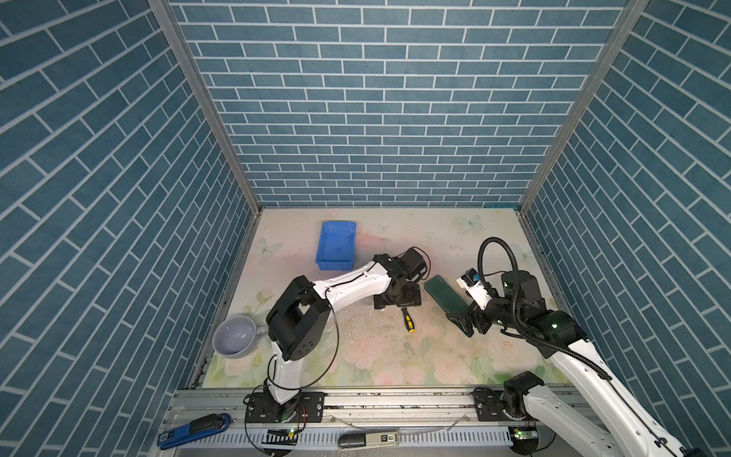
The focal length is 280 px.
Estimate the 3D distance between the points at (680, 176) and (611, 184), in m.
0.18
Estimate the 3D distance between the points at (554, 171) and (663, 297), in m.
0.57
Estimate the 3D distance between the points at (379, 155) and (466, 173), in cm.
36.2
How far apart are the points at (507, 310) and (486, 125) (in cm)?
65.4
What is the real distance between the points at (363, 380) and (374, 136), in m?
0.79
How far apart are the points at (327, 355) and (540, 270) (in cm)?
81.4
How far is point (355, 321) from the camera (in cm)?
91.1
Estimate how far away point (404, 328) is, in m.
0.89
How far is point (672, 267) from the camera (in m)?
0.64
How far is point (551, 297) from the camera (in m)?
0.97
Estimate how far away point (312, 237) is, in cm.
112.4
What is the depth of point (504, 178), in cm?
115.4
